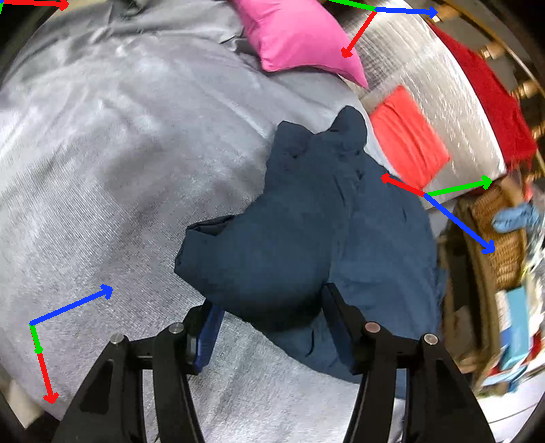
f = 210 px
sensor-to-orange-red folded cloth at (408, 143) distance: 63.1 cm
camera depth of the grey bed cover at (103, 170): 10.8 cm
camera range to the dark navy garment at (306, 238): 11.8 cm
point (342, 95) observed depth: 41.6 cm
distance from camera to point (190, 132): 16.5 cm
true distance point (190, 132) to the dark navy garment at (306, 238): 14.3 cm
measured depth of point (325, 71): 39.1 cm
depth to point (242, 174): 18.7 cm
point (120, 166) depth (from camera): 11.8 cm
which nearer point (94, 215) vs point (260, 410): Point (94, 215)
